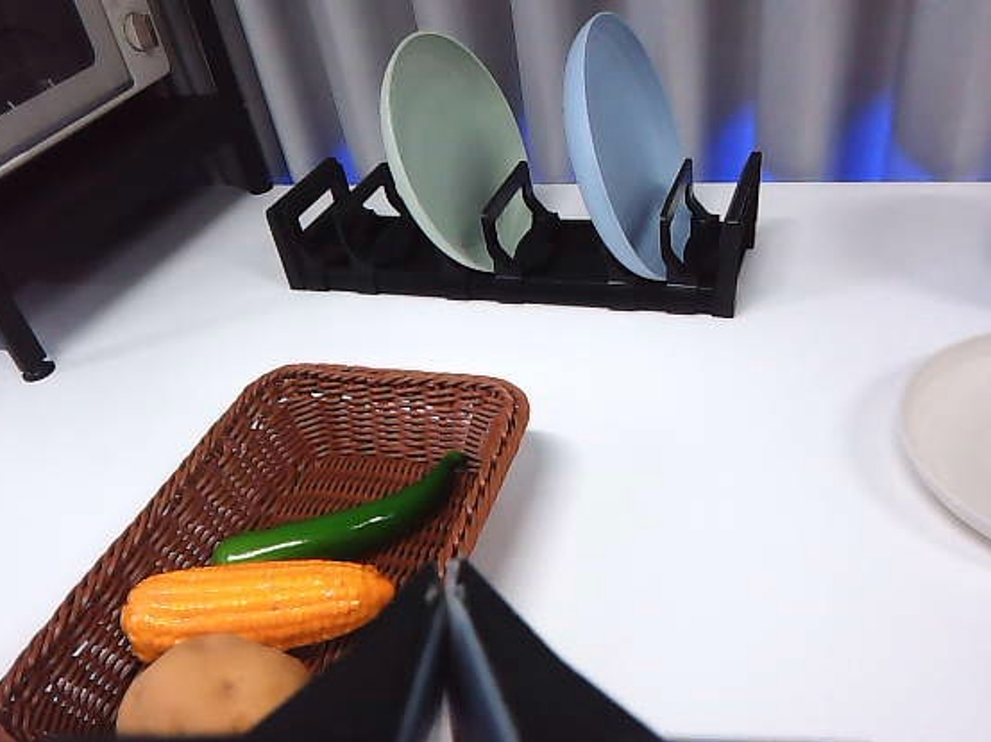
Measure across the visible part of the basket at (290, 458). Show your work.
True size ≈ 28.2 cm
Edges: (48, 619), (519, 389)
Size in the image = √((519 - 48)² + (619 - 389)²) = 524 px
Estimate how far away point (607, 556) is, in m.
0.46
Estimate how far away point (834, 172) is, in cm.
75.8
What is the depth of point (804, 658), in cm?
39.1
